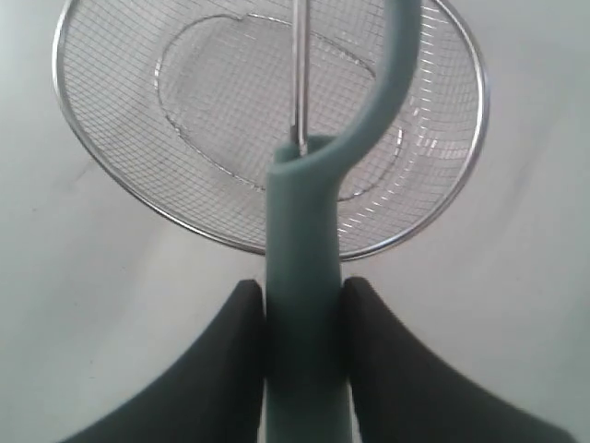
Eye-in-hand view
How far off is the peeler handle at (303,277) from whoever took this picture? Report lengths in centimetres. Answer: 10.4 centimetres, roughly.
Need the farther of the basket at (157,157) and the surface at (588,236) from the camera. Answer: The basket at (157,157) is deeper.
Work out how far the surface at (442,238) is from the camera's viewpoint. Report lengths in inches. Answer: About 12.6 inches.
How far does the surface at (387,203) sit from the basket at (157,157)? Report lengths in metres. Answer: Around 0.189 metres.
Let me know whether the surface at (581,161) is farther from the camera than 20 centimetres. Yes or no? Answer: yes
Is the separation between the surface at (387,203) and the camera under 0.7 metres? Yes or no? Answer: yes
